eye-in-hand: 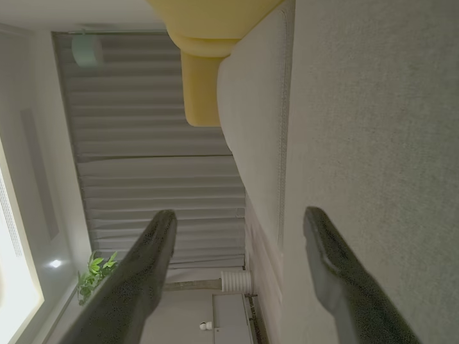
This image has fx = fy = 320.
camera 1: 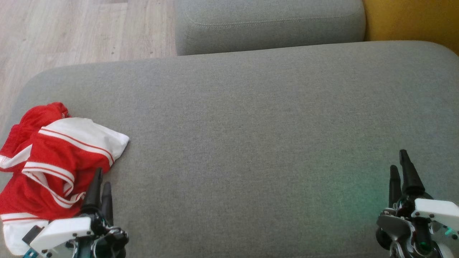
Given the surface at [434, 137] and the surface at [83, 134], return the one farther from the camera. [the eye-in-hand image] The surface at [83, 134]
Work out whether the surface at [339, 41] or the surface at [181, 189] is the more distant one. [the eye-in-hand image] The surface at [181, 189]
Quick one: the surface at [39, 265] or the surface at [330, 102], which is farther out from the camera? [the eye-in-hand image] The surface at [39, 265]
